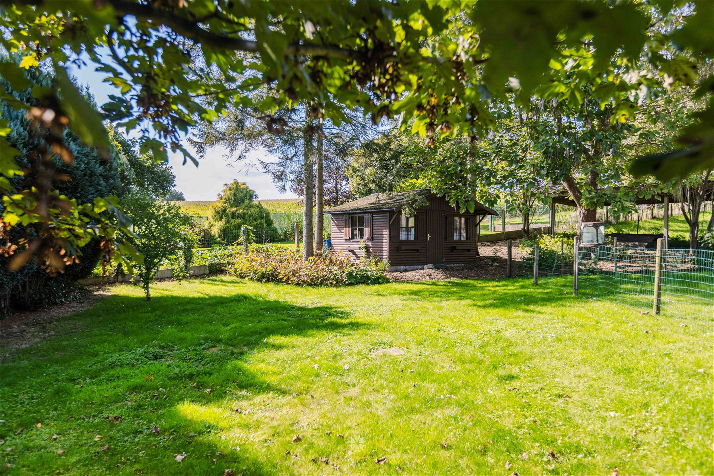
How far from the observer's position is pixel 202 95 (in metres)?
2.25

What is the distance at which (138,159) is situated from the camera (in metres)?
23.7

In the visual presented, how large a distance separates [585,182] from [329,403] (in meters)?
12.5

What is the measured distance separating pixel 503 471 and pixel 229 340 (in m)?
4.55

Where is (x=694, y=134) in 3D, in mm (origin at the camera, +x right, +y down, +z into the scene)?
(568, -175, 596)

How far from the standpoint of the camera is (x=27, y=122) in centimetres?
631

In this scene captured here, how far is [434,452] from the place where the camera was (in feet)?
9.88

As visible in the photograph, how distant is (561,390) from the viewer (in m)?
3.97

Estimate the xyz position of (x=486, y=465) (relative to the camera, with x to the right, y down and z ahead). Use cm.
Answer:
(104, 183, 284)

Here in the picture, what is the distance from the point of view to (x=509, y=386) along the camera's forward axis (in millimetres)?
4121

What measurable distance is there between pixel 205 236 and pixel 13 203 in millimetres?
21720

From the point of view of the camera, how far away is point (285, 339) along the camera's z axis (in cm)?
593

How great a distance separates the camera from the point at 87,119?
70 centimetres

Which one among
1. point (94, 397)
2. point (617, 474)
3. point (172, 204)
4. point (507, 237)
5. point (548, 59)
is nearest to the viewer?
point (548, 59)

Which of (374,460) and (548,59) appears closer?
(548,59)

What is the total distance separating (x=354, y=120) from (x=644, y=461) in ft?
40.0

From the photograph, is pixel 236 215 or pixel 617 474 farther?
pixel 236 215

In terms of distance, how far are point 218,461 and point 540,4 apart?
3.50 meters

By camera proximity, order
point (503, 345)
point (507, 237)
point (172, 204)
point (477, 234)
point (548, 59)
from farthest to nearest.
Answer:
1. point (507, 237)
2. point (477, 234)
3. point (172, 204)
4. point (503, 345)
5. point (548, 59)

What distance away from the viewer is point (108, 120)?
2.09 m

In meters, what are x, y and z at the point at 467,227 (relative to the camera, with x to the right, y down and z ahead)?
(5.39, -0.53, 17.33)

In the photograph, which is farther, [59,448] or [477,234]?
[477,234]

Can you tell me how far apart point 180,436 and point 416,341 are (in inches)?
141
